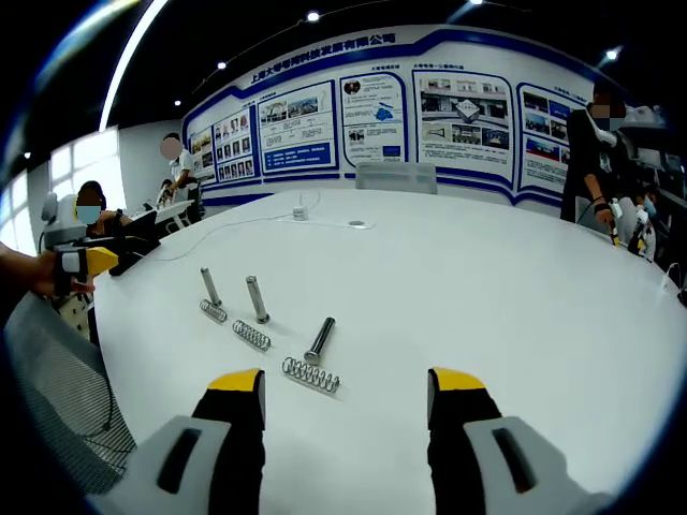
Determine whether the point at (x=380, y=75) is located at a distance greater than 980 millimeters from the camera. Answer yes or no. Yes
The point at (x=346, y=104) — depth? Roughly is fine. ~1904 millimeters
Which has more distance from the camera: the point at (x=212, y=355) or the point at (x=274, y=424)? The point at (x=212, y=355)
how far apart the point at (x=470, y=127) and the point at (x=212, y=355)
Roughly is fine. ~2264 millimeters
For this image, determine the depth of the point at (x=155, y=296). Roughly is fine. ~298 millimeters
Which sits in front relative to the camera, the point at (x=476, y=304) or the point at (x=470, y=127)? The point at (x=476, y=304)
